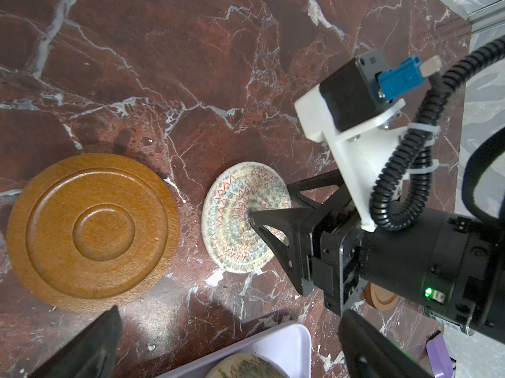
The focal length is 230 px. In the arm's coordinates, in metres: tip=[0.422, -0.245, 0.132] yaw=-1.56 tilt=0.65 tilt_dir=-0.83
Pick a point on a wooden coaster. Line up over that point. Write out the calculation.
Wooden coaster: at (92, 230)
Spot straight below the gripper: (166, 252)
Error right in the picture ≈ -0.052 m
Error up in the picture ≈ 0.022 m
Picture right, in the arm's axes = (cos(yaw), sin(yaw)) = (cos(-1.56), sin(-1.56)) = (0.011, -1.000)
Picture up, in the arm's axes = (-sin(yaw), cos(yaw)) = (1.000, 0.011)
Move = error right × picture right + error up × picture up = -0.052 × (0.011, -1.000) + 0.022 × (1.000, 0.011) = (0.021, 0.052) m
Target = tip + move = (0.422, -0.245) + (0.021, 0.052) = (0.443, -0.193) m
Distance to move = √(0.021² + 0.052²) = 0.056 m
Lined up already (within 0.02 m)? 0.056 ≥ 0.02, so no
